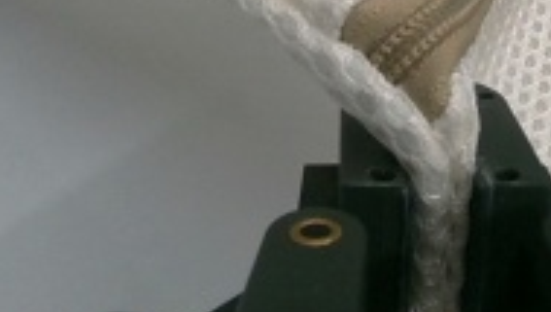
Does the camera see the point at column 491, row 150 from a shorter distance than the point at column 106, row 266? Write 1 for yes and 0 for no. 1
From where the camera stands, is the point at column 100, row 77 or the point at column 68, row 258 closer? the point at column 68, row 258
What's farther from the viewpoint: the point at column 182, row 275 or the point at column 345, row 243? the point at column 182, row 275
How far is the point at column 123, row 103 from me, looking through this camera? approx. 0.140 m
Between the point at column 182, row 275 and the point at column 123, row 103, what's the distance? approx. 0.040 m
